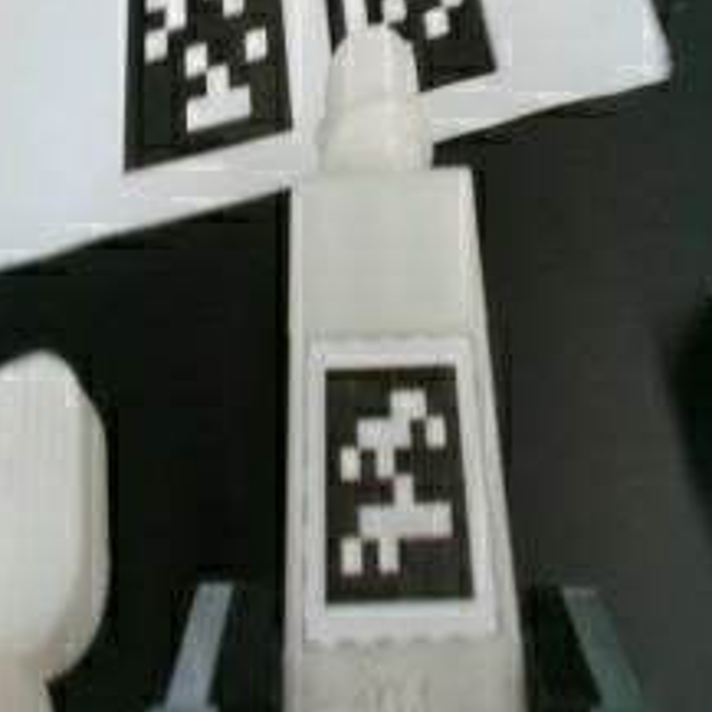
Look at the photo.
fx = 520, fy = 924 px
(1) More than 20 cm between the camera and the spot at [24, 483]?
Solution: Nope.
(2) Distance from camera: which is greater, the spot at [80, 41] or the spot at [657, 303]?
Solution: The spot at [80, 41] is farther.
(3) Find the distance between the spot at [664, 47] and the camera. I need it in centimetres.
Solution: The camera is 15.6 cm from the spot at [664, 47].
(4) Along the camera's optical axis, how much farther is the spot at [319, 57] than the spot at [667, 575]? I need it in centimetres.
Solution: Roughly 4.2 cm farther from the camera.
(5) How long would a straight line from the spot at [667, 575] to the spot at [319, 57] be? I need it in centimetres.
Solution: Somewhere around 12.0 cm.
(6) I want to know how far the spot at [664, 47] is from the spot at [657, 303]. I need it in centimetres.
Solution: Straight line: 5.3 cm.
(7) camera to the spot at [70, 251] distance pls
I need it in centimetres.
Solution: Its depth is about 14.1 cm.
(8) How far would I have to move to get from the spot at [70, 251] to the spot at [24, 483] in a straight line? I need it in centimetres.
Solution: That's roughly 5.1 cm.
